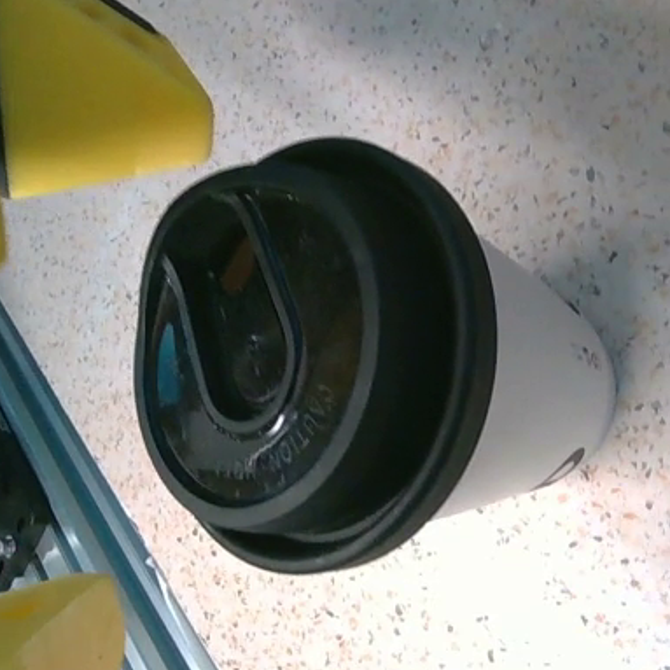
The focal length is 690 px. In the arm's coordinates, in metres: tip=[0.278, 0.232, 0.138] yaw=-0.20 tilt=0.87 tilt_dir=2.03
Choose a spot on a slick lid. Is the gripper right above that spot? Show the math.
Slick lid: pixel (303, 347)
Spot straight below the gripper: (669, 540)
Offset right in the image ≈ -0.025 m
Offset up in the image ≈ 0.040 m
Image right, in the arm's axes = (cos(yaw), sin(yaw)) = (cos(-0.20), sin(-0.20)) = (0.980, -0.199)
Image up, in the arm's axes = (-sin(yaw), cos(yaw)) = (0.199, 0.980)
Move = offset right × image right + offset up × image up = -0.025 × (0.980, -0.199) + 0.040 × (0.199, 0.980) = (-0.017, 0.044) m
New position = tip + move = (0.278, 0.232) + (-0.017, 0.044) = (0.261, 0.276) m
Distance to move = √((-0.017)² + 0.044²) = 0.047 m
Lined up (within 0.02 m)? 0.047 ≥ 0.02, so no
